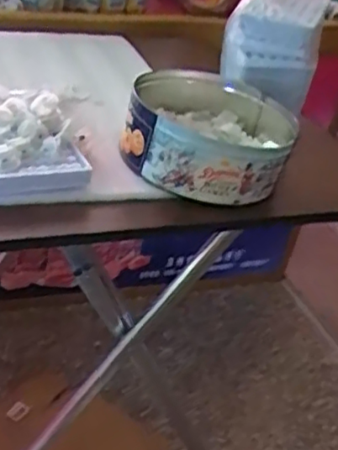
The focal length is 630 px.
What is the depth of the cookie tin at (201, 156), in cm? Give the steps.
Endpoints: (126, 115), (287, 160)
Physical span ≈ 19.0 cm
Apparent span = √((287 − 126)² + (160 − 115)²) = 167 px
Distance from the camera = focal length × physical span / apparent span = 630 × 19.0 / 167 = 71.7 cm
